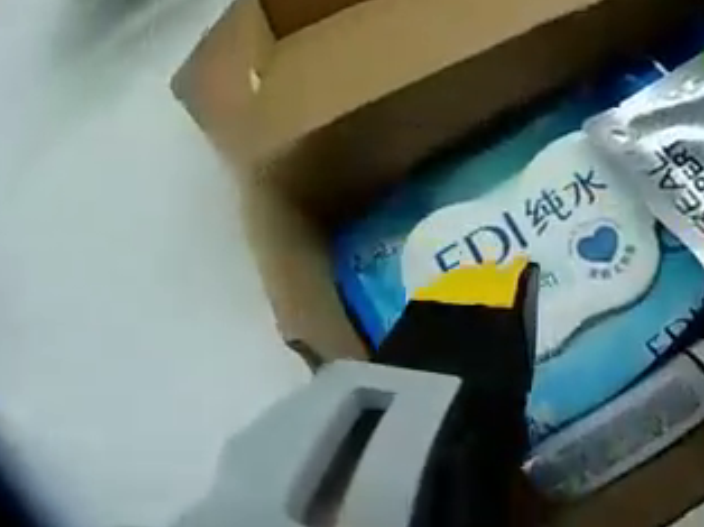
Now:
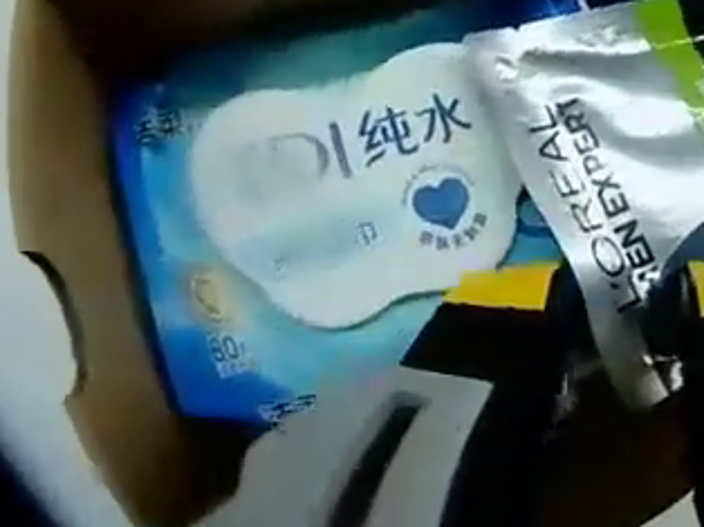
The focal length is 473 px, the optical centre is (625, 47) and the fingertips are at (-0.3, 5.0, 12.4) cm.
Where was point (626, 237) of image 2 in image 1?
out of view
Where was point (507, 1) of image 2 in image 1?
[605, 89]
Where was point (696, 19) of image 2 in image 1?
out of view
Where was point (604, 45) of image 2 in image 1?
[688, 95]
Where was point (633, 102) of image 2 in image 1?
out of view
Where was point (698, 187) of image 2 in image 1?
out of view
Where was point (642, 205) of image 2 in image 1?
out of view
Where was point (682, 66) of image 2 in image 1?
out of view
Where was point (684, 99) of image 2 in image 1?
out of view
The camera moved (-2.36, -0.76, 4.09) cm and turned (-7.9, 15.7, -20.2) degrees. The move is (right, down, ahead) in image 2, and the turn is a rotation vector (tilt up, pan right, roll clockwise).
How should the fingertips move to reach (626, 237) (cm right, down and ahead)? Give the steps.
Match in image 1: out of view, so can't triangulate
Depth by eye ≈ 12.4 cm
Right of the camera ≈ 0.0 cm
Down from the camera ≈ 5.3 cm
From the fingertips = (right, down, depth) - fingertips = (0.0, 5.3, 12.4) - (-0.3, 5.0, 12.4) = (0.3, 0.3, 0.0) cm
Would the fingertips close on that exact spot? yes
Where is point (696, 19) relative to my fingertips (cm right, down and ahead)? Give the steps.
Match in image 1: out of view, so can't triangulate
Depth by eye ≈ 17.5 cm
Right of the camera = (x - centre x) * depth / focal length = (696 - 625) * 17.5 / 473 = 2.6 cm
Down from the camera = (y - centre y) * depth / focal length = (19 - 47) * 17.5 / 473 = -1.0 cm
From the fingertips = (right, down, depth) - fingertips = (2.6, -1.0, 17.5) - (-0.3, 5.0, 12.4) = (2.9, -6.0, 5.1) cm
Would the fingertips close on that exact spot? no
